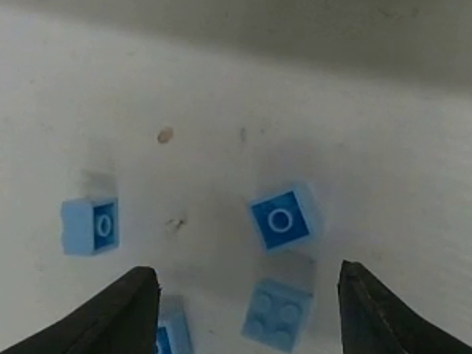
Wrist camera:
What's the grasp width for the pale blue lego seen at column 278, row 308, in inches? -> It's about 0.7 in across.
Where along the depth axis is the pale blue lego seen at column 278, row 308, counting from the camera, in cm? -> 17.8 cm, roughly.
